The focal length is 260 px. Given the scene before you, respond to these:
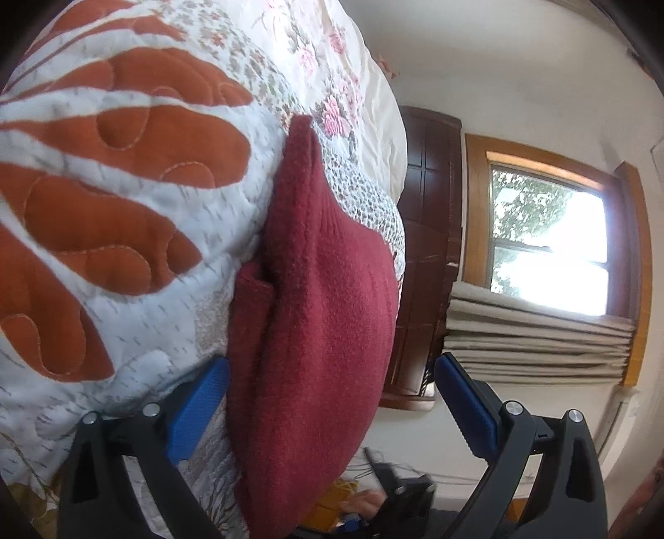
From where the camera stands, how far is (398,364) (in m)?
1.250

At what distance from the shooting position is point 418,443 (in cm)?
123.8

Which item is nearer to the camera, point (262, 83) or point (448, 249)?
point (262, 83)

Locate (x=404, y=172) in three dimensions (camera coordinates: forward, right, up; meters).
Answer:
(1.114, 0.347, 0.534)

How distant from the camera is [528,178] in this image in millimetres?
1236

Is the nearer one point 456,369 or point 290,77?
point 456,369

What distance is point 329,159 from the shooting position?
401 mm

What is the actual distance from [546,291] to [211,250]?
1740 mm

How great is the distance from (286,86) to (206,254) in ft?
0.640

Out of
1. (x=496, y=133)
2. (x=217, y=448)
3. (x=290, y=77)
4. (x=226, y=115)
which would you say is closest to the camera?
(x=226, y=115)

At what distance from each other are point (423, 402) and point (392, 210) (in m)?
1.105

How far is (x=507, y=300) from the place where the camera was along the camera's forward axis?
106.2 cm

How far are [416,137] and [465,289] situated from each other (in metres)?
0.920

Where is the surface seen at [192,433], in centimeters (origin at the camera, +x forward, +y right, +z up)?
(6.9, -5.0, -5.4)

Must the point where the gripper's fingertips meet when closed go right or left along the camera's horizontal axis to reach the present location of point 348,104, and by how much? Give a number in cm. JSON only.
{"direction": "right", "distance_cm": 5.1}

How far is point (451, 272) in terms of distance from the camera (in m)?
1.232

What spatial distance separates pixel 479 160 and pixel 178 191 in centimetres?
170.3

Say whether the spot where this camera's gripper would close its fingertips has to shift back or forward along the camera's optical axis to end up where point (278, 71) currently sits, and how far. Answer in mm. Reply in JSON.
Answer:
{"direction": "forward", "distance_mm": 37}

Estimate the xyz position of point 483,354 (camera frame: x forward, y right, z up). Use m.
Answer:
(1.105, 0.777, -0.364)

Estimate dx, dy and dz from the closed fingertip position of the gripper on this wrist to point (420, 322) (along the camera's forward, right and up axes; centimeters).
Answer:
(111.4, 45.2, -16.6)

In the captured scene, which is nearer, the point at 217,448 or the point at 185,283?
the point at 185,283

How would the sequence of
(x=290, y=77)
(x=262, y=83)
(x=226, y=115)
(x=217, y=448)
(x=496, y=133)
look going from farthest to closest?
1. (x=496, y=133)
2. (x=290, y=77)
3. (x=262, y=83)
4. (x=217, y=448)
5. (x=226, y=115)

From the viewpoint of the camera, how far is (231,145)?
3.04 inches

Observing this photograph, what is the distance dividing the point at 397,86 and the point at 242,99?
1.937 m

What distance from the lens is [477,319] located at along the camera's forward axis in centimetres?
113.7

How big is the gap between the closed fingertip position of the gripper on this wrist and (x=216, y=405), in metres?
0.065

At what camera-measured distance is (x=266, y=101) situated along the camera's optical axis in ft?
0.470
